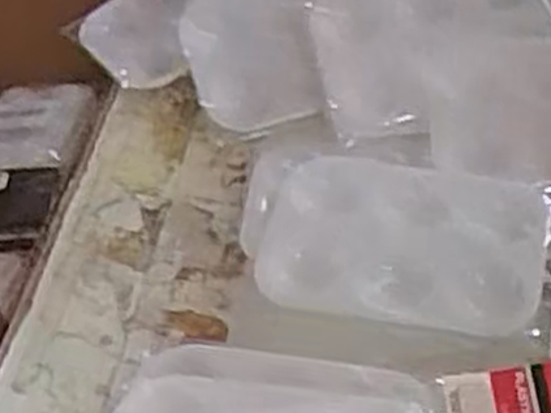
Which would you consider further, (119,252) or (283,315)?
(119,252)

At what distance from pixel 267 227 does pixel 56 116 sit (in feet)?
1.35

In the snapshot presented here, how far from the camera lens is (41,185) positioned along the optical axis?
0.80 meters

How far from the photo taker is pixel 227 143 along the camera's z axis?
0.54 m

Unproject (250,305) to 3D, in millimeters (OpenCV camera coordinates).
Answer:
(-10, 44, 450)

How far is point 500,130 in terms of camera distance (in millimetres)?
499

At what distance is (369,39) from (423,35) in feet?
0.09

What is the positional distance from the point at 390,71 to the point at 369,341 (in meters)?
0.17

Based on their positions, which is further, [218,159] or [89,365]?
[218,159]

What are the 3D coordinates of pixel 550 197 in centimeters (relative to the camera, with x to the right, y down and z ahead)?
(12.4, -0.5, 44.5)

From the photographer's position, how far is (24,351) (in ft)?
1.49

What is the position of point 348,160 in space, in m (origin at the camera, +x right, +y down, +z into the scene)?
(0.034, -0.022, 0.476)

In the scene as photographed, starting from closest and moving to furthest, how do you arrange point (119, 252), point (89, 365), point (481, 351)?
point (481, 351) → point (89, 365) → point (119, 252)

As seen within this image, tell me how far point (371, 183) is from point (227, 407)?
13.7cm

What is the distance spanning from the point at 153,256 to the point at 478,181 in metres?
0.16

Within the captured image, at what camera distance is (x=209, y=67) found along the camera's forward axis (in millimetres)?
575

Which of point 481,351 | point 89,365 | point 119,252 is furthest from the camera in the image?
point 119,252

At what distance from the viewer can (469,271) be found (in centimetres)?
42.9

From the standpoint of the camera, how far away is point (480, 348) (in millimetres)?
404

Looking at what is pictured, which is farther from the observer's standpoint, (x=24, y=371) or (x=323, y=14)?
(x=323, y=14)

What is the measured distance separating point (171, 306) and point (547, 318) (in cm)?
16.9

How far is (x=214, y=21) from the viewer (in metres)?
0.57

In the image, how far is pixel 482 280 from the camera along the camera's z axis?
16.75 inches
